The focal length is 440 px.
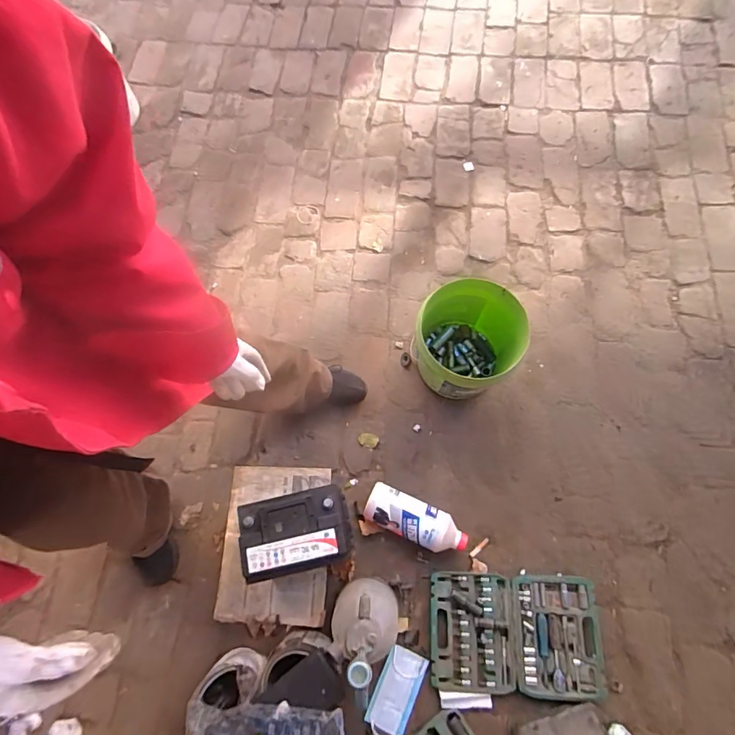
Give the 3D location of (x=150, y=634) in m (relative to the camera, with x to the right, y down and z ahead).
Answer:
(-0.529, 0.652, 1.063)

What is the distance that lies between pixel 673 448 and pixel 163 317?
1216 mm

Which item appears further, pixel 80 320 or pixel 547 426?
pixel 547 426

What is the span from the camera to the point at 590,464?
1104 millimetres

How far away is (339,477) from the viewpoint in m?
1.144

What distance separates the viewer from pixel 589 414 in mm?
1145

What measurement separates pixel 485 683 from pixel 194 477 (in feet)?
2.796

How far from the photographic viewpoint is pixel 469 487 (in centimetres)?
112.0

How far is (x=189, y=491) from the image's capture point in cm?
116.2

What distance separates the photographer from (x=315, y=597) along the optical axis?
3.449 ft

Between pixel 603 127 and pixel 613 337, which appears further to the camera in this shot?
pixel 603 127

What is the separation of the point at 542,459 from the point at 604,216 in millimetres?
781

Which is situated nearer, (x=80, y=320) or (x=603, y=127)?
(x=80, y=320)

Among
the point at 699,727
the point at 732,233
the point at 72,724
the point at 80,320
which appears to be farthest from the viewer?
the point at 732,233

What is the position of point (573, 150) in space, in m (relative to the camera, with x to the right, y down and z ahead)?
(0.665, -0.700, 1.407)

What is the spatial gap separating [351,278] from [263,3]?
45.74 inches

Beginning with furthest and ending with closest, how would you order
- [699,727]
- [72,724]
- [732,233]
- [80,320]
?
[732,233] → [72,724] → [699,727] → [80,320]

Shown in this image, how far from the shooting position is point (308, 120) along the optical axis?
1486mm

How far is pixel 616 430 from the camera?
1126 millimetres

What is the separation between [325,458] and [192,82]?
1.445 metres

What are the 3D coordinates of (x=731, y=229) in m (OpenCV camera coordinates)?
(1.071, -0.405, 1.280)

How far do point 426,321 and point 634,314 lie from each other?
1.904 ft

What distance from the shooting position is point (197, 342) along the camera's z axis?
1.593 ft
